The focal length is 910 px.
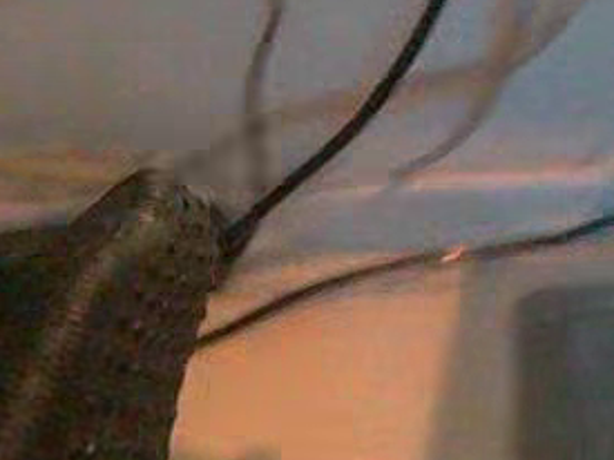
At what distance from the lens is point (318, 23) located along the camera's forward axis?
17.19 inches

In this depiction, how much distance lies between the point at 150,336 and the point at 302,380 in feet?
0.993

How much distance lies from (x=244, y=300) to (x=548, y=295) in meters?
0.147

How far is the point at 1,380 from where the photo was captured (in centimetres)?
6.9

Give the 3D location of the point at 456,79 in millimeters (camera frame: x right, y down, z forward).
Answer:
(75, -75, 439)

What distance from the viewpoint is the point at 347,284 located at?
0.448 m

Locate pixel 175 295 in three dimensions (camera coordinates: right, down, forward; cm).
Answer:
(-1.2, 0.6, 9.1)

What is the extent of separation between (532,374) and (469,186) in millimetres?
131

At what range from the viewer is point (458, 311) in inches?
16.13

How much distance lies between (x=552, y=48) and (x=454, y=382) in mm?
171

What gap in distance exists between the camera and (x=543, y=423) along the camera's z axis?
1.078ft

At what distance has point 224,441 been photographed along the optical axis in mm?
354

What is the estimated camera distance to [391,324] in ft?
1.346

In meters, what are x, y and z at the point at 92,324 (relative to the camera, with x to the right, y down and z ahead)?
(-0.017, 0.007, 0.076)

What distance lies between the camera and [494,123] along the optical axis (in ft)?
1.470

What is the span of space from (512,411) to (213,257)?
26.2cm

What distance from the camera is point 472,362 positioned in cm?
37.3
